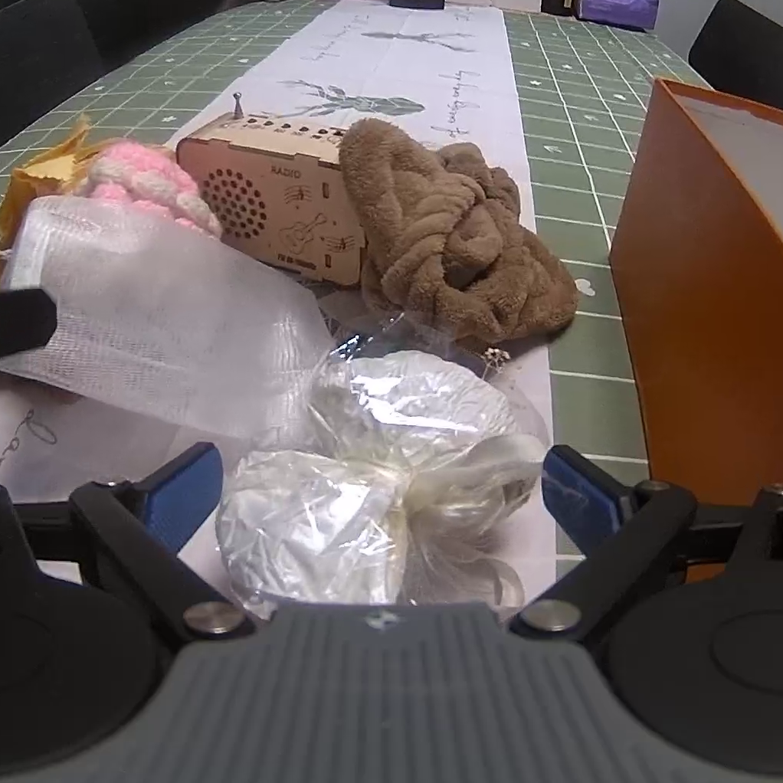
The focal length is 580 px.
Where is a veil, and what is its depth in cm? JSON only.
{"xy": [149, 319], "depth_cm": 20.6}
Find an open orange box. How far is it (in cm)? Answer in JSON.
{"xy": [769, 289], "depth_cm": 14.3}
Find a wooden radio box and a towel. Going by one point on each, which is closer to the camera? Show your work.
Wooden radio box: pixel (279, 197), depth ≈ 27.7 cm
Towel: pixel (455, 235), depth ≈ 24.6 cm
Compare the depths: 24.6 < 27.7
Answer: towel
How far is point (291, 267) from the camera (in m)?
0.301
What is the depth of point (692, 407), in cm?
18.8
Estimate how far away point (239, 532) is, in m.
0.128
